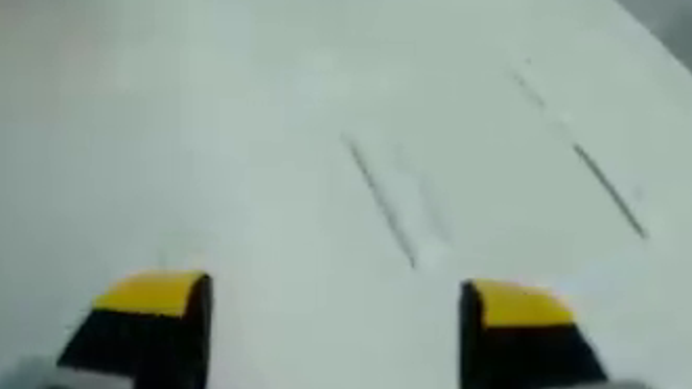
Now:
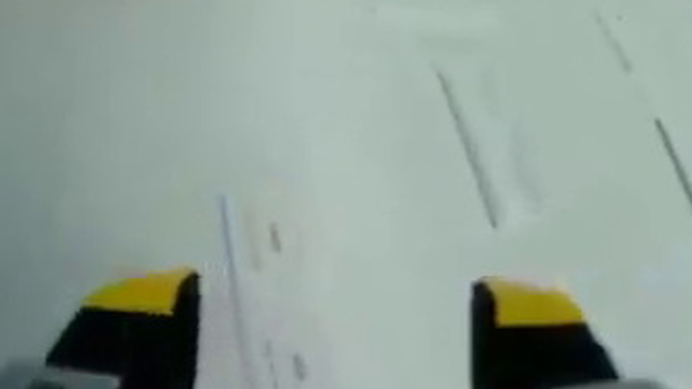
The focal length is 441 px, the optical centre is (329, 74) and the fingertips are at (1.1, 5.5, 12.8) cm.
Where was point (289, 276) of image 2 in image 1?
[224, 327]
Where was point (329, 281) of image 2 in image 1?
[261, 329]
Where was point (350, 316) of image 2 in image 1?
[285, 359]
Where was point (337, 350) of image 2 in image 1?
out of view
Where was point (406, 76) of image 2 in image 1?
[317, 145]
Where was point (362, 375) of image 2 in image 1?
out of view
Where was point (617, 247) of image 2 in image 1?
[549, 268]
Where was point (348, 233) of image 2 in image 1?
[274, 286]
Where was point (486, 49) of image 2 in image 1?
[394, 110]
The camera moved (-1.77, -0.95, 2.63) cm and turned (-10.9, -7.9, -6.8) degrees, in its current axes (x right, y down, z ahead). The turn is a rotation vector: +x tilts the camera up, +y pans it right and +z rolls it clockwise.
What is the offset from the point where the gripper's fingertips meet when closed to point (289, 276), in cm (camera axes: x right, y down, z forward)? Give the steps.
In image 1: (224, 327)
Lens distortion: too large to triangulate
Depth by eye ≈ 17.5 cm
Right of the camera ≈ -1.7 cm
Down from the camera ≈ 8.7 cm
Offset = (right, down, depth) - fingertips = (-1.7, 8.7, 17.5) - (1.1, 5.5, 12.8) = (-2.8, 3.2, 4.7) cm
Between the fingers? no
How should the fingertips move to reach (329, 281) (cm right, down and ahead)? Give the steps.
In image 1: (261, 329)
Lens distortion: too large to triangulate
Depth by eye ≈ 17.9 cm
Right of the camera ≈ 0.0 cm
Down from the camera ≈ 9.1 cm
Offset = (right, down, depth) - fingertips = (0.0, 9.1, 17.9) - (1.1, 5.5, 12.8) = (-1.1, 3.6, 5.1) cm
Between the fingers? no
